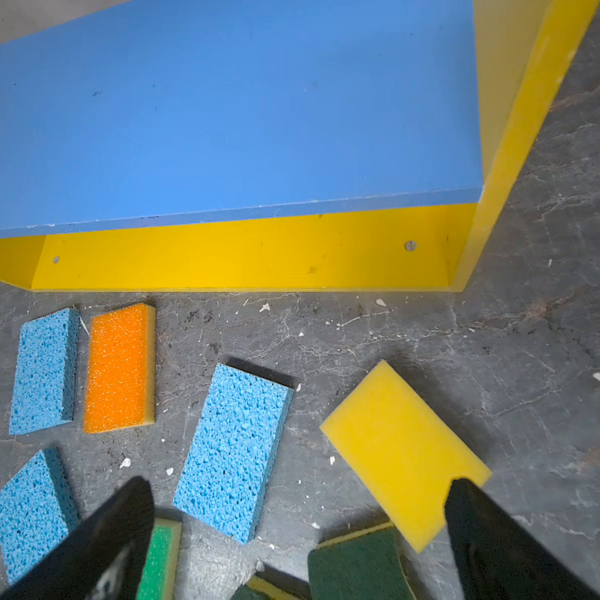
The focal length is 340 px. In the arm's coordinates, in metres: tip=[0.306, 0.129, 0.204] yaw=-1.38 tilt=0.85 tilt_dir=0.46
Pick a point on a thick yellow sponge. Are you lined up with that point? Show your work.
Thick yellow sponge: at (403, 451)
Going straight down, the gripper lands at: (362, 451)
Offset right in the picture ≈ 0.029 m
Offset up in the picture ≈ 0.002 m
Picture right, in the arm's axes = (cos(yaw), sin(yaw)) = (cos(-1.38), sin(-1.38)) = (0.190, -0.982)
Picture up, in the arm's axes = (-sin(yaw), cos(yaw)) = (0.982, 0.190)
Move = offset right × picture right + offset up × picture up = 0.029 × (0.190, -0.982) + 0.002 × (0.982, 0.190) = (0.007, -0.028) m
Goal = tip + move = (0.306, 0.129) + (0.007, -0.028) = (0.313, 0.101) m
Length of the move = √(0.007² + (-0.028)²) = 0.029 m
Lined up (within 0.02 m)? 0.029 ≥ 0.02, so no
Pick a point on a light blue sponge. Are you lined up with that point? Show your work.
Light blue sponge: at (226, 471)
Going straight down, the gripper lands at: (362, 451)
Offset right in the picture ≈ -0.117 m
Offset up in the picture ≈ -0.016 m
Picture right, in the arm's axes = (cos(yaw), sin(yaw)) = (cos(-1.38), sin(-1.38)) = (0.190, -0.982)
Picture up, in the arm's axes = (-sin(yaw), cos(yaw)) = (0.982, 0.190)
Move = offset right × picture right + offset up × picture up = -0.117 × (0.190, -0.982) + (-0.016) × (0.982, 0.190) = (-0.038, 0.112) m
Goal = tip + move = (0.306, 0.129) + (-0.038, 0.112) = (0.268, 0.241) m
Length of the move = √((-0.038)² + 0.112²) = 0.118 m
Lined up (within 0.02 m)? 0.118 ≥ 0.02, so no
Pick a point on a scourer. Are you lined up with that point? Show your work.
Scourer: at (119, 396)
Going straight down, the gripper lands at: (362, 451)
Offset right in the picture ≈ -0.235 m
Offset up in the picture ≈ 0.044 m
Picture right, in the arm's axes = (cos(yaw), sin(yaw)) = (cos(-1.38), sin(-1.38)) = (0.190, -0.982)
Picture up, in the arm's axes = (-sin(yaw), cos(yaw)) = (0.982, 0.190)
Move = offset right × picture right + offset up × picture up = -0.235 × (0.190, -0.982) + 0.044 × (0.982, 0.190) = (-0.001, 0.239) m
Goal = tip + move = (0.306, 0.129) + (-0.001, 0.239) = (0.305, 0.368) m
Length of the move = √((-0.001)² + 0.239²) = 0.239 m
Lined up (within 0.02 m)? 0.239 ≥ 0.02, so no
